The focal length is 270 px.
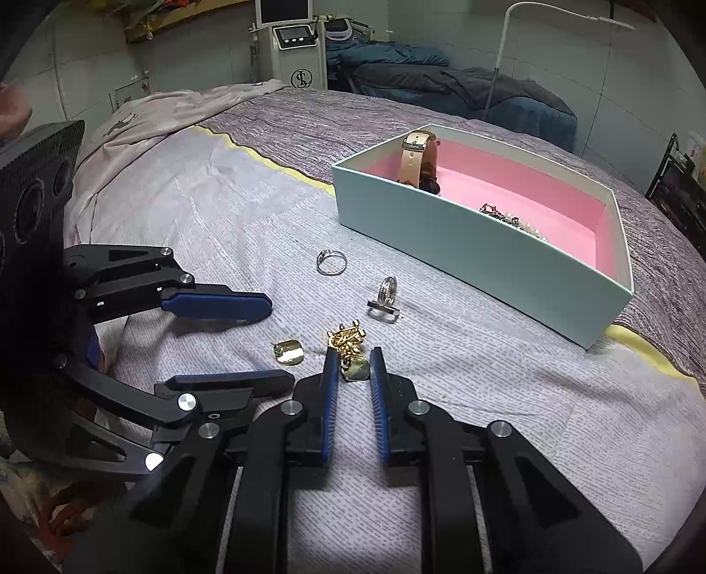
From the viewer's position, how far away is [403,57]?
1.286m

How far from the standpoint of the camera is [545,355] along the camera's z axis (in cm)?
10.9

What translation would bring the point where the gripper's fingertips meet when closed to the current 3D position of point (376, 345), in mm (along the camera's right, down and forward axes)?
(11, -7, 2)

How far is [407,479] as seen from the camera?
84mm

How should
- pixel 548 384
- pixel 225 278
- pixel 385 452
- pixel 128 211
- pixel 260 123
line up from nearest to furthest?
pixel 385 452
pixel 548 384
pixel 225 278
pixel 128 211
pixel 260 123

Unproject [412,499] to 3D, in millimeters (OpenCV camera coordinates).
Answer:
(23, 82, 78)

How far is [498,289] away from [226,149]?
15.92 inches

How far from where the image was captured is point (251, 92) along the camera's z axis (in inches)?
23.44

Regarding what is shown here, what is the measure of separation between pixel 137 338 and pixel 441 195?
0.271 m

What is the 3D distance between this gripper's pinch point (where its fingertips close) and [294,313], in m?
0.044

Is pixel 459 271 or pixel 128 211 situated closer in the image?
pixel 459 271

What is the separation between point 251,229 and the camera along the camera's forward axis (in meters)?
0.208

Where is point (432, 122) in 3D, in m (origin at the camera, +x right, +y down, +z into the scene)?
(0.141, -0.288, 0.403)

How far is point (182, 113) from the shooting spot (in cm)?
48.1

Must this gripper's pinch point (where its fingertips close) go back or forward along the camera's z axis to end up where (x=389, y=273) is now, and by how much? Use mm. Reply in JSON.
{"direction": "forward", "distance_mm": 36}

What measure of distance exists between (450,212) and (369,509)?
0.144m

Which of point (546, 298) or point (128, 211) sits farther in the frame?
point (128, 211)

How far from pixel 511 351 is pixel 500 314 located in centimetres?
2.8

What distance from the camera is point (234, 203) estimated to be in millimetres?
240

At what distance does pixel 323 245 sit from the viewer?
0.622 feet

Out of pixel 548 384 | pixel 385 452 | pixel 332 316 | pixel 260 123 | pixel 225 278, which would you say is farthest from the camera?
pixel 260 123

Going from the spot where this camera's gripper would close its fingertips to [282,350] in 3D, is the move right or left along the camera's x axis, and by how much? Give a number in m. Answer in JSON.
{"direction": "left", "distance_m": 0.037}

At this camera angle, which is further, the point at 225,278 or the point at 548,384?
the point at 225,278

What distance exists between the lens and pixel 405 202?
151 millimetres

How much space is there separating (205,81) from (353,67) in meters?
1.092

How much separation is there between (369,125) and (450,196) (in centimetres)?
24.8

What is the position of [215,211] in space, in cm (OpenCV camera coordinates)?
(-13.4, -7.2, 23.5)
